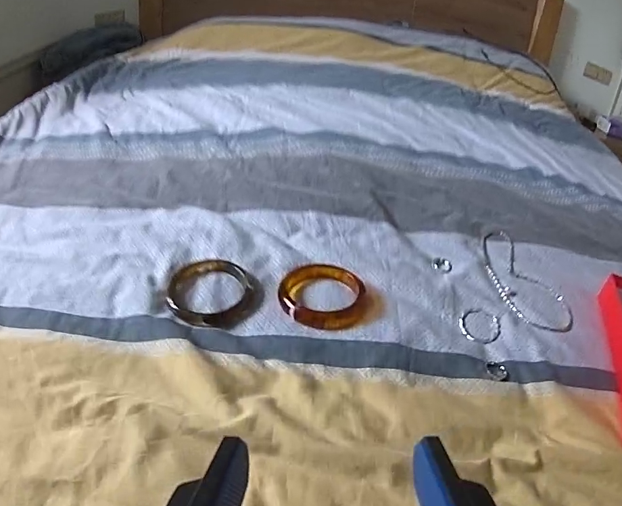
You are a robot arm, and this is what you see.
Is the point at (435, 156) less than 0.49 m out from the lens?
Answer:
no
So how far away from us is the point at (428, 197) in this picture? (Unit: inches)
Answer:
The camera is 20.5 in from the point at (428, 197).
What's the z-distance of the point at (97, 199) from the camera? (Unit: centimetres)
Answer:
It's 48.2 cm away.
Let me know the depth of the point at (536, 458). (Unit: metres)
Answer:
Depth: 0.240 m.
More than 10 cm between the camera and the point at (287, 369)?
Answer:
yes
